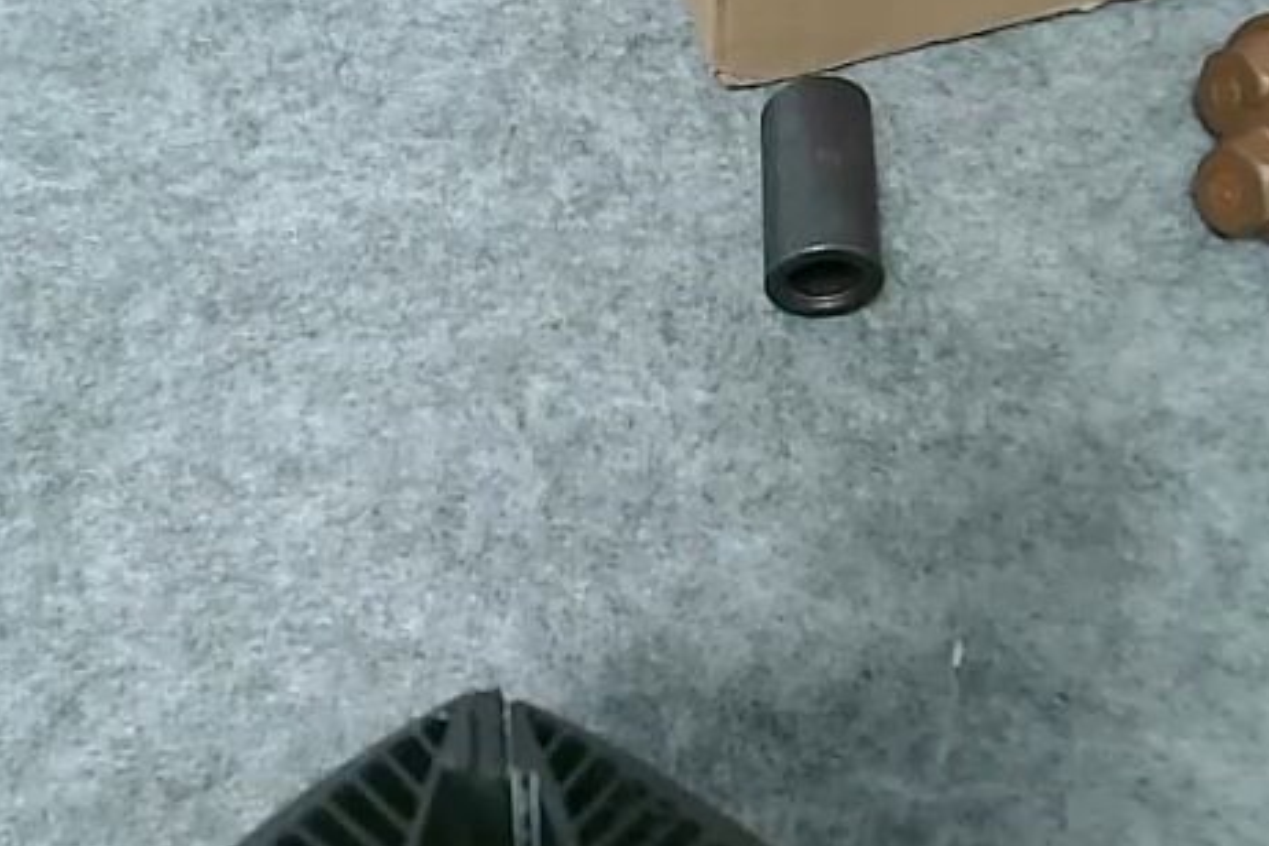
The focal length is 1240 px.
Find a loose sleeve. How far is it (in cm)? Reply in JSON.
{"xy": [825, 193], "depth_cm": 19.0}
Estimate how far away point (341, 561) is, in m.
0.19
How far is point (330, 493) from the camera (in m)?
0.19
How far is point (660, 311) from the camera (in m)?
0.20
